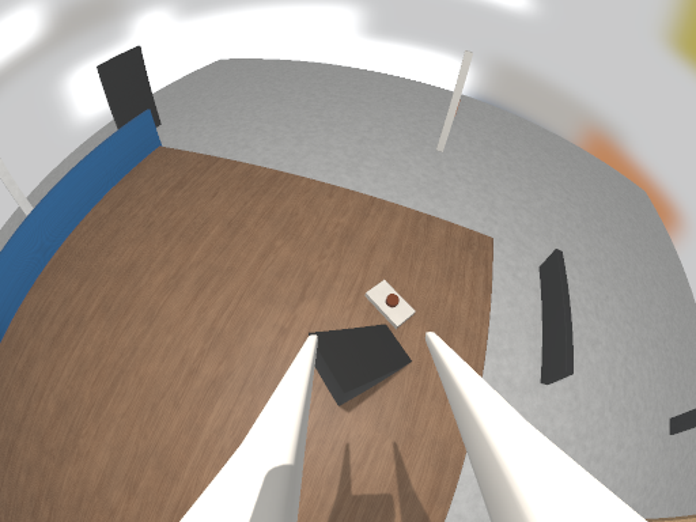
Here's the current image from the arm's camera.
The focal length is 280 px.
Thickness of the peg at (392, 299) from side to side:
2.5 centimetres
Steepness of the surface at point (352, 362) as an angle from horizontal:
45 degrees
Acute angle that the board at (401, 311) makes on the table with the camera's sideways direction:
51 degrees
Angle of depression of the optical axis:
54 degrees
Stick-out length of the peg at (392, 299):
1.0 centimetres
